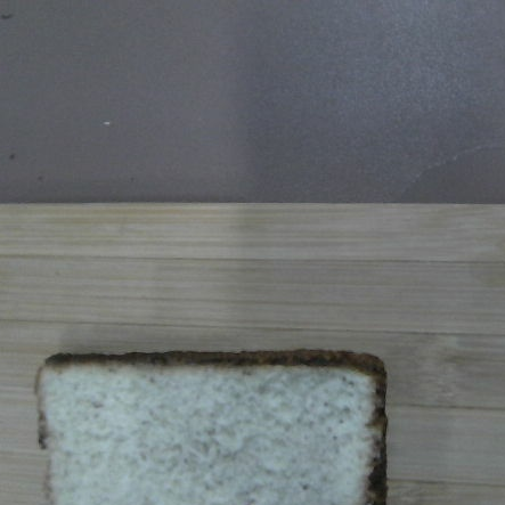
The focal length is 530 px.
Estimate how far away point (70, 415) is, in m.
0.160
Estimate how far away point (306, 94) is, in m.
0.200
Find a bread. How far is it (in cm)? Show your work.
Location: (187, 449)
Edge pixels: (46, 448), (384, 448)
Size in the image = 384 - 46 = 338 px
Physical size ≈ 10.3 cm
Depth = focal length × physical size / size in the image = 530 × 10.3 / 338 = 16.2 cm
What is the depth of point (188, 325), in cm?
17.7
